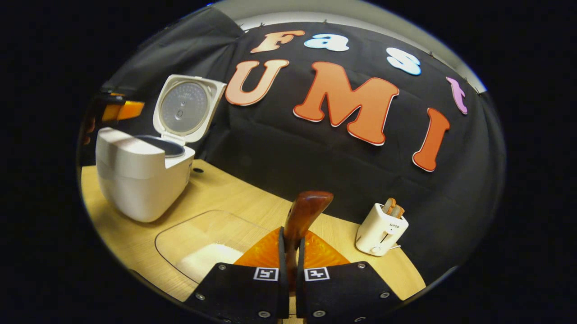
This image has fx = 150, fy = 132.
(1) Depth of point column 305, row 254 from the viewer?
(A) 88 millimetres
(B) 46 millimetres
(C) 169 millimetres
(D) 24 millimetres
Solution: A
(2) Depth of the wooden table at pixel column 225, row 193 from the viewer?
(A) 305 millimetres
(B) 920 millimetres
(C) 176 millimetres
(D) 530 millimetres
Solution: D
(3) Depth of the white chopstick holder at pixel column 381, row 229 from the viewer?
(A) 326 millimetres
(B) 689 millimetres
Solution: A
